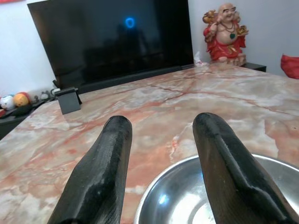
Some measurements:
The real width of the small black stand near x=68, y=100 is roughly 7 cm.
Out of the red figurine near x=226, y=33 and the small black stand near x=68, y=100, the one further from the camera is the red figurine.
